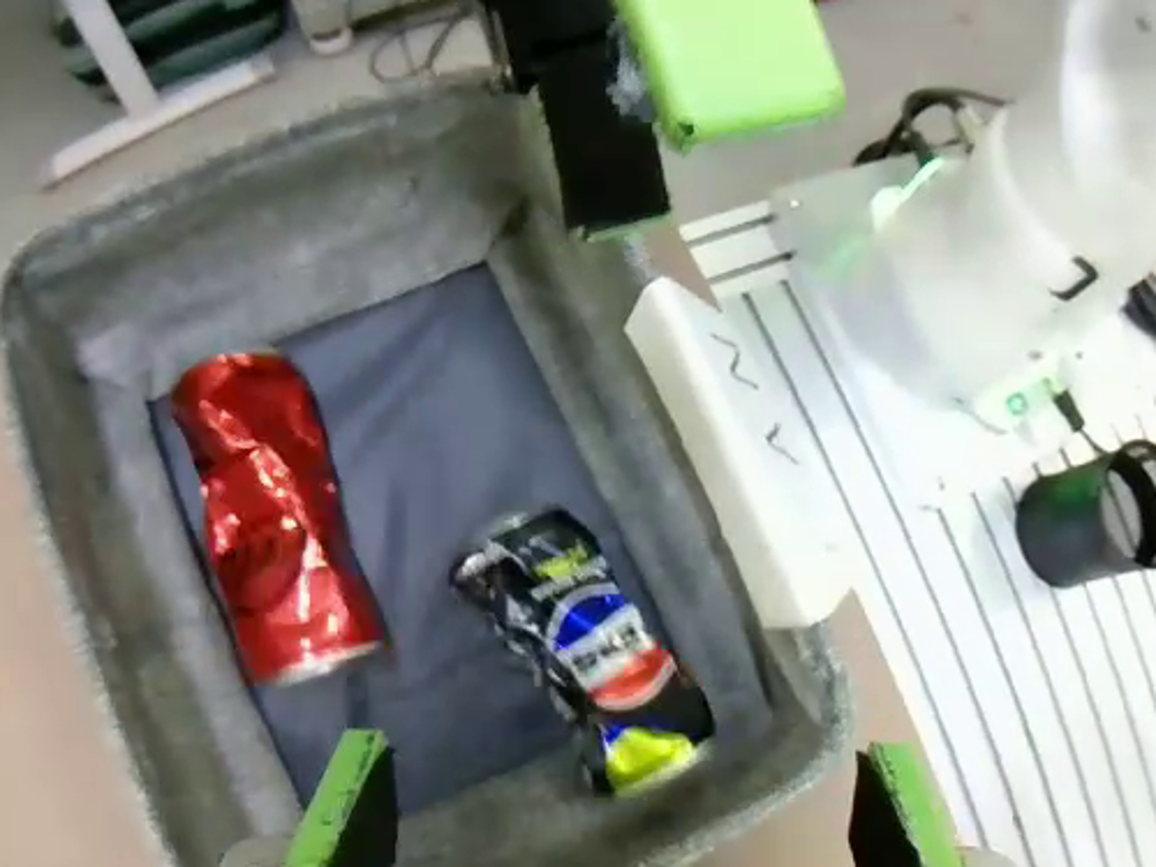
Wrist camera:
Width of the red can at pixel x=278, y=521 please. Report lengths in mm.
54 millimeters.
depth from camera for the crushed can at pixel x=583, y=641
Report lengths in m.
0.290 meters.
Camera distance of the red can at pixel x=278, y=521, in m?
0.289 meters.
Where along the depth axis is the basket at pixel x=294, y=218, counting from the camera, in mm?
322 millimeters.
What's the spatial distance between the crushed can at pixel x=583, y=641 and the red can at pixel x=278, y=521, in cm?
11.7 centimeters.
